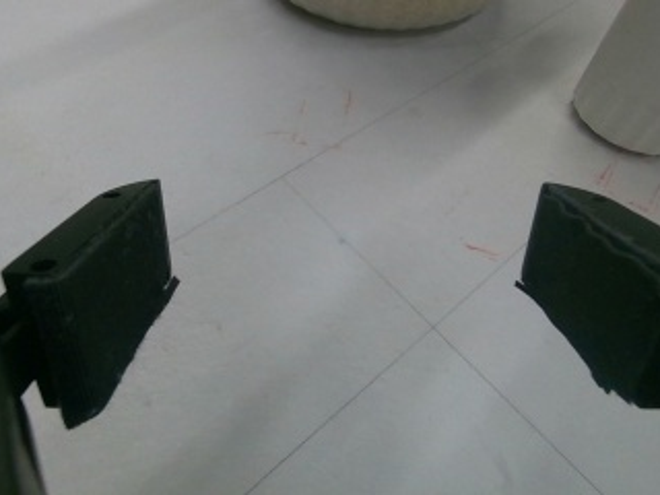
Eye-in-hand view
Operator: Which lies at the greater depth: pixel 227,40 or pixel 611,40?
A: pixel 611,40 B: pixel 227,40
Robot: B: pixel 227,40
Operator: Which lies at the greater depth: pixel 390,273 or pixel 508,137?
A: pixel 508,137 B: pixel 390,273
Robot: A: pixel 508,137
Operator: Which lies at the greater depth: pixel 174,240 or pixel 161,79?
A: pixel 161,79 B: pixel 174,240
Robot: A: pixel 161,79
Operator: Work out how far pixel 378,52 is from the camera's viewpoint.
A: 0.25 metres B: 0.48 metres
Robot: A: 0.25 metres
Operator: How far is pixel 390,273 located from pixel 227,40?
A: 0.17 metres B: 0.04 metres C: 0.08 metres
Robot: A: 0.17 metres
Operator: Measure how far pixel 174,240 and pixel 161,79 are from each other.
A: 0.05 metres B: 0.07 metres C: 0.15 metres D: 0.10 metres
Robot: D: 0.10 metres
